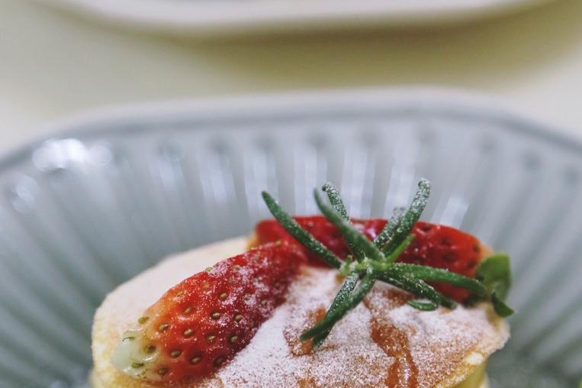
Width across the rosemary sprig at (386, 261), please. Round it. Reply in plain English. -> Approximately 3 cm.
What size is the sliced strawberry at (415, 254) along its longest edge? Round it. Reply in plain English. -> Maybe 4 cm.
Camera-to-rosemary sprig at (386, 261) range? Round it. Reply in plain English. -> About 21 cm from the camera.
